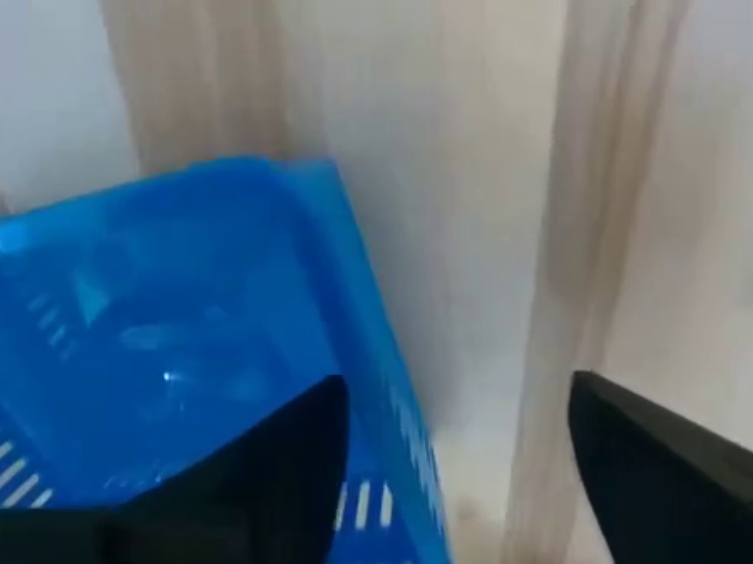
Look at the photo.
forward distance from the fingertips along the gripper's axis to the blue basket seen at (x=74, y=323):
0.04 meters
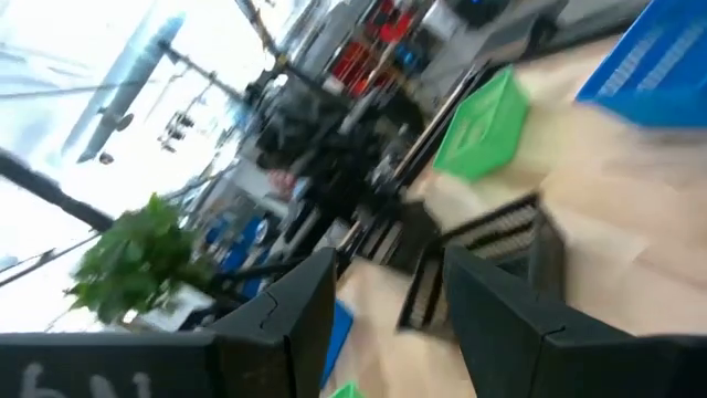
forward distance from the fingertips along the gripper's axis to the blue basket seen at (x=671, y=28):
0.26 meters
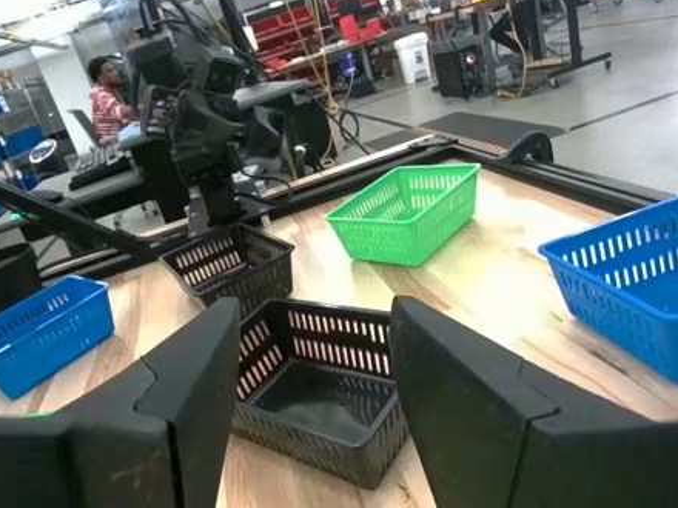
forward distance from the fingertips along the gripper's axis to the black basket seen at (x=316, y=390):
0.21 meters
